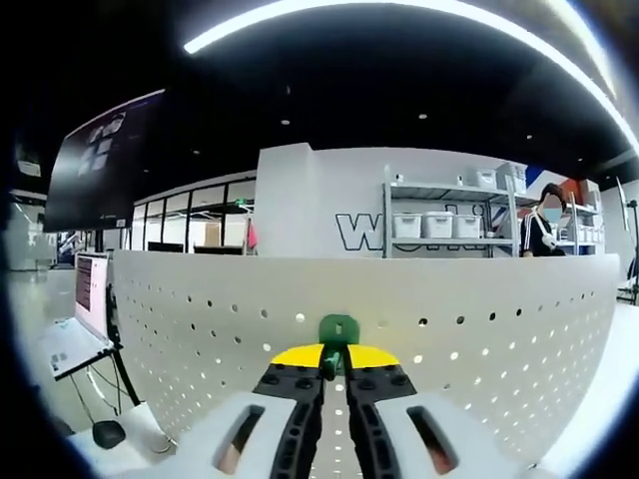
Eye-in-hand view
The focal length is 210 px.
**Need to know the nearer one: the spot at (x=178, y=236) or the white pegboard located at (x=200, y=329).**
The white pegboard located at (x=200, y=329) is closer.

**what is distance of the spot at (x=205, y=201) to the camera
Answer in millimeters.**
3465 millimeters from the camera.

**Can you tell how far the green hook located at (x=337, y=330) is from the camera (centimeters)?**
Roughly 11.9 centimeters.

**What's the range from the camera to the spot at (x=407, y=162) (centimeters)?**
I'd estimate 250.5 centimeters.

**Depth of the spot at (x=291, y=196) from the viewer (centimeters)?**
258.7 centimeters, roughly.

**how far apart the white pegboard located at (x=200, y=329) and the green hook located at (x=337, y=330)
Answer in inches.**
Straight line: 4.7 inches.

